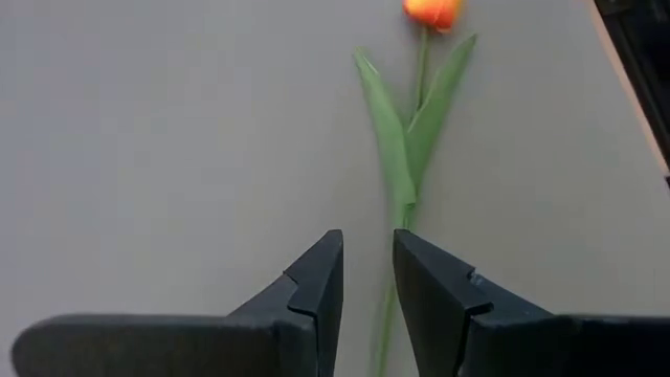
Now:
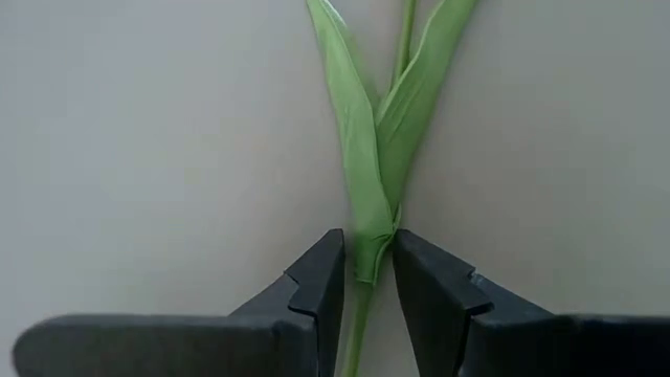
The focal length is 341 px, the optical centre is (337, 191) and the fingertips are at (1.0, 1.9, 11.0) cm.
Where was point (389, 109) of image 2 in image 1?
[415, 126]
